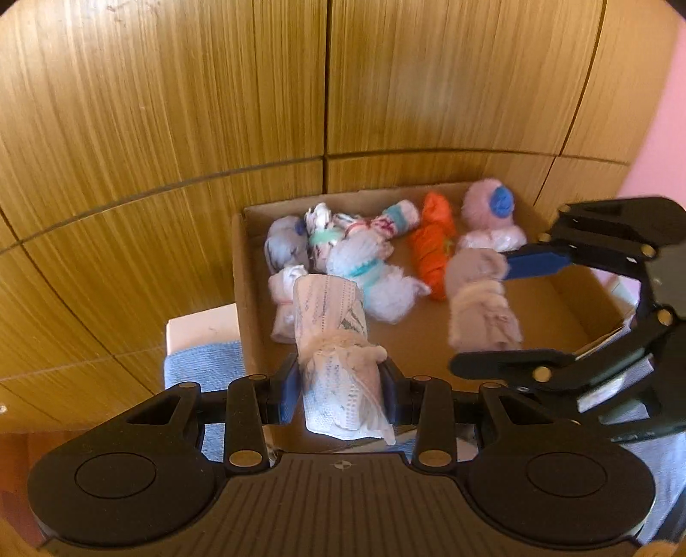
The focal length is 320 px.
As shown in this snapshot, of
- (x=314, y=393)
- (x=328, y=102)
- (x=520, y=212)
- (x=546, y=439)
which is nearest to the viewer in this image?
(x=546, y=439)

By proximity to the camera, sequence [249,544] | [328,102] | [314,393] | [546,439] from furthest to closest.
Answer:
[328,102]
[314,393]
[546,439]
[249,544]

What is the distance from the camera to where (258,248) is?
0.983 feet

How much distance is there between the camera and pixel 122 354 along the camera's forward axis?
39.7 centimetres

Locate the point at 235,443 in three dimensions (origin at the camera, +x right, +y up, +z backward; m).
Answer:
(-0.026, -0.036, -0.065)

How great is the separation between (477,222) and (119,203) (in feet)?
1.20

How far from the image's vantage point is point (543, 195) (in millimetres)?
414

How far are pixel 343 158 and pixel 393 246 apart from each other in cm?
10.2

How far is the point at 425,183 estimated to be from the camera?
33.7 cm

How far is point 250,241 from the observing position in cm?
30.1

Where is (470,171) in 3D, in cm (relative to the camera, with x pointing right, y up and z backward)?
(14.5, 14.0, -33.7)

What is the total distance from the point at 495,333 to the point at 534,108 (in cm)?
31.1

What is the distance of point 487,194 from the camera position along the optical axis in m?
0.31

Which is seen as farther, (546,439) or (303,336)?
(303,336)

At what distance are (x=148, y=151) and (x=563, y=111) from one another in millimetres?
472

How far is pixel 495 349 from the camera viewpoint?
137 millimetres

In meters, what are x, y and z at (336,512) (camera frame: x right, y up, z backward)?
(-0.002, -0.040, -0.047)

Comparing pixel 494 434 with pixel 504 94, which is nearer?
pixel 494 434

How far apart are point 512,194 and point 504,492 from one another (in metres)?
0.36

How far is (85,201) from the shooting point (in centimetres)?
21.9

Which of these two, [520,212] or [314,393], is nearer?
[314,393]

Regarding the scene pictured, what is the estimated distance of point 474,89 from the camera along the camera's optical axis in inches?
9.81

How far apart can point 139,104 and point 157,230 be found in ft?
0.43
